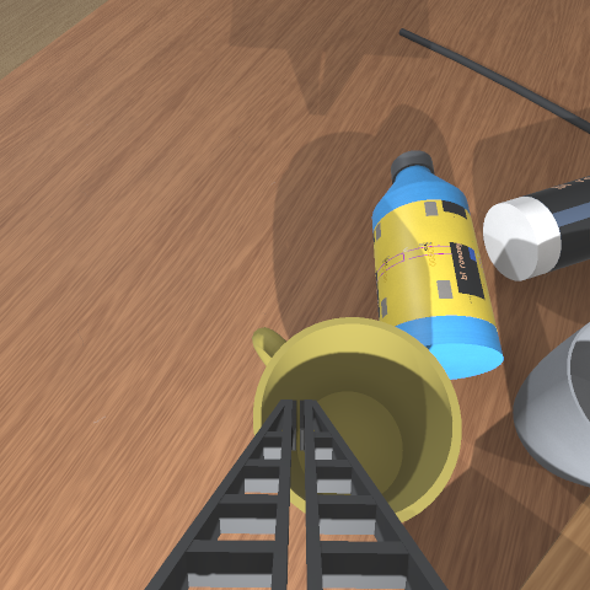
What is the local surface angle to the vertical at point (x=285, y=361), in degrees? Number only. 2
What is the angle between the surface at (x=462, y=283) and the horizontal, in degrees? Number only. 18
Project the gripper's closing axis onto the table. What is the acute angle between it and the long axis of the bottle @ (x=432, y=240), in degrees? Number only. 88
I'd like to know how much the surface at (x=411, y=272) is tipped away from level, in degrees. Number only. 30
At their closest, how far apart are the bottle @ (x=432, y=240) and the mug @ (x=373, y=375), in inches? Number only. 0.3
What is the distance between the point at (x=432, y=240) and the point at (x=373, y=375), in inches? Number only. 3.2
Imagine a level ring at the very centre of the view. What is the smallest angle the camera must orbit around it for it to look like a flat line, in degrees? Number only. 60
